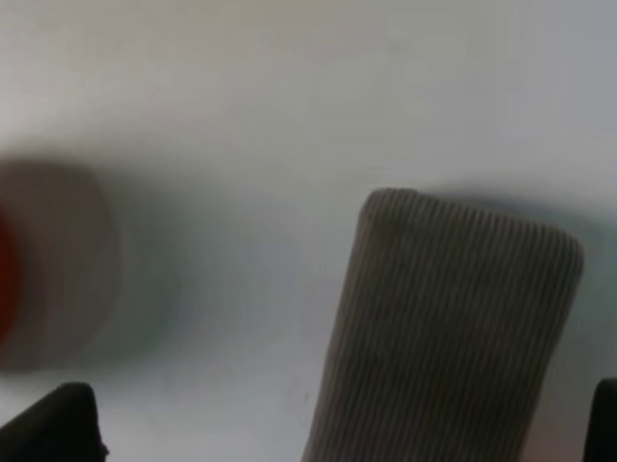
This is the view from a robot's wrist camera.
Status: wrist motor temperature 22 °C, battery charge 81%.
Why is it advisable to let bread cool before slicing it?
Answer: Cooling allows the crumb to set, so the bread slices cleanly without becoming gummy or torn.
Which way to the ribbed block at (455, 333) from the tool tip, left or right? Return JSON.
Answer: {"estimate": "right"}
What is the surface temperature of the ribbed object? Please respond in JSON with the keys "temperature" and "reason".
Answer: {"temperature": null, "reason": "The temperature cannot be determined from a photo."}
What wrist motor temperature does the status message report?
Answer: The reported wrist motor temperature is 22 °C.
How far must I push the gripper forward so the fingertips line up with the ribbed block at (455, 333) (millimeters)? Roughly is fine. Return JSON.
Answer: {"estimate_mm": 37}
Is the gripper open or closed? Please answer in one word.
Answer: Open
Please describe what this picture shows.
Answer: The picture shows a dark greyish-brown ribbed object on a pale surface, with a blurry rounded reddish object at the left edge and black gripper tips at the lower corners.
